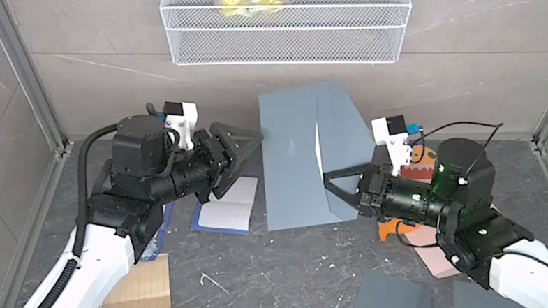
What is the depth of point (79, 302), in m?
0.49
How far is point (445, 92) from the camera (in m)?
1.18
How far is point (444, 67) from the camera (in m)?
1.10
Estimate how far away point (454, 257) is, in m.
0.62
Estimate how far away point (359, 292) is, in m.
0.97
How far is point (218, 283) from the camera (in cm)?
98.9
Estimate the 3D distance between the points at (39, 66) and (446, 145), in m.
0.90
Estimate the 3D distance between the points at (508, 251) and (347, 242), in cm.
48.5
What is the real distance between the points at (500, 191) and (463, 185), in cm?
60.6
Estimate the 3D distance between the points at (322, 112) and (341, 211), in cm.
15.5
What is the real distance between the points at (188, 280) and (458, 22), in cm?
75.0
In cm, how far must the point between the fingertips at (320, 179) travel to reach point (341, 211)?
6.0
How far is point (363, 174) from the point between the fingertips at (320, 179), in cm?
6.7
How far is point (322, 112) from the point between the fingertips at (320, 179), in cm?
10.2
